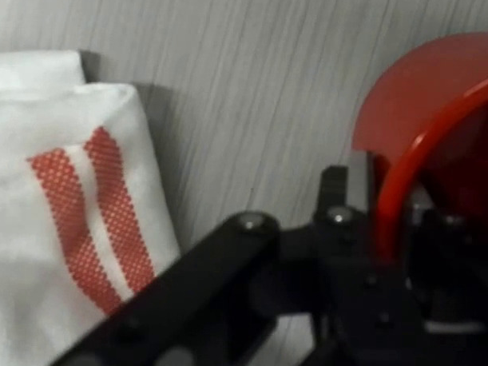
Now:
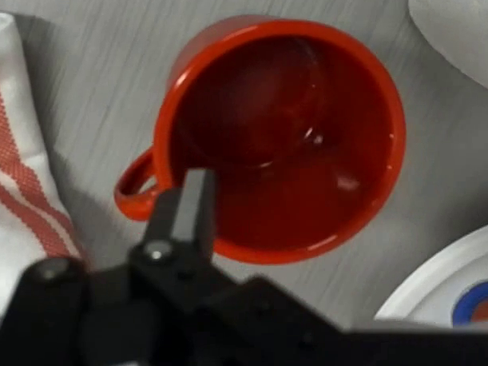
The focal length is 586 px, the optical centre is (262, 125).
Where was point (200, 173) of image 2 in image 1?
on the gripper
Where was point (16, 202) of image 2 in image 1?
hidden
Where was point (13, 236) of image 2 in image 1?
out of view
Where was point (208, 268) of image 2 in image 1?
on the gripper
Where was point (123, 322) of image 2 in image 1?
on the gripper
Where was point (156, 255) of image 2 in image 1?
on the gripper
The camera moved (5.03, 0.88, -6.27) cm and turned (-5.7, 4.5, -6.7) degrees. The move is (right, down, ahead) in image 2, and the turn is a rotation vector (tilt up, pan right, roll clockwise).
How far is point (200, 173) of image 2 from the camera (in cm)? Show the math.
Same point in image 1: it moves with the camera, so can't triangulate
Depth ≈ 14.8 cm
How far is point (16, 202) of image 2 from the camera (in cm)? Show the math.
Same point in image 1: hidden, so can't triangulate
Depth ≈ 24.2 cm
